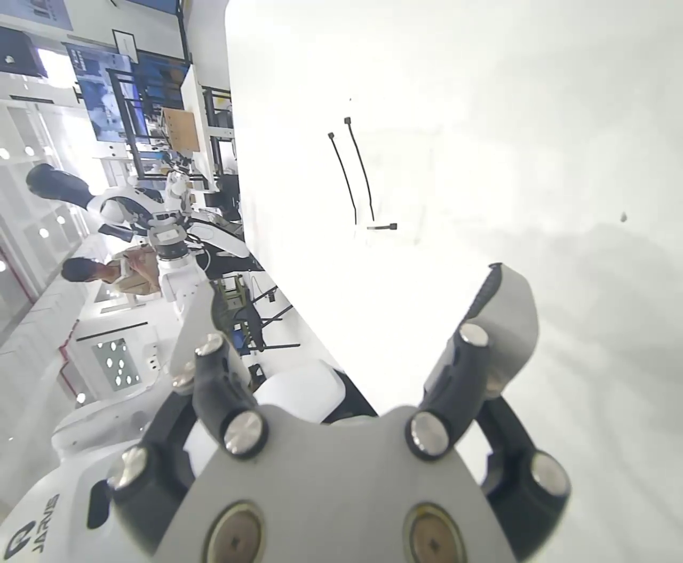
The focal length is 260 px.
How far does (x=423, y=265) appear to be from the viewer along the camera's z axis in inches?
8.44

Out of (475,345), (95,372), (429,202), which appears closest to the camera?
(475,345)

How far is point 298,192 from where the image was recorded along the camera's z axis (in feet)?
1.313

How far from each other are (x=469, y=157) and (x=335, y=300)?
0.251m

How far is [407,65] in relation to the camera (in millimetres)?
191

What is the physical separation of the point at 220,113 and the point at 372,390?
2977 millimetres

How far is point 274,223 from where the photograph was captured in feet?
1.721

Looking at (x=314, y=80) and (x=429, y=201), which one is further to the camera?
(x=314, y=80)

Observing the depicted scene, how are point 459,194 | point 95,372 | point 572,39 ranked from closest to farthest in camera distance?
point 572,39 → point 459,194 → point 95,372

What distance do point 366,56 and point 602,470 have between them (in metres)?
0.349

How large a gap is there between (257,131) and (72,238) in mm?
6224

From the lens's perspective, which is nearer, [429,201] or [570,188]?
[570,188]

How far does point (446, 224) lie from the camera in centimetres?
18.9

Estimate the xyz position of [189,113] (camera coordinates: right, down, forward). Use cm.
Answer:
(-100.0, -98.4, 151.0)

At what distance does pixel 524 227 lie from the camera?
147 mm

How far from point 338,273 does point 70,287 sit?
239.13 inches

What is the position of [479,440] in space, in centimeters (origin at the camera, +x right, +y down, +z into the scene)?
(11.0, 14.3, 19.8)

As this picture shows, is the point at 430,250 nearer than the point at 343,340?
Yes

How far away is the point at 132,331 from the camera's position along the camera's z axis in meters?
4.282

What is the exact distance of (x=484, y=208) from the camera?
0.164m

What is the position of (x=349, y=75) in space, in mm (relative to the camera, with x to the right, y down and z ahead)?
(4, -199, 247)

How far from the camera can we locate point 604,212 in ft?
0.388

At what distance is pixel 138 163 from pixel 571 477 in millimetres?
2867
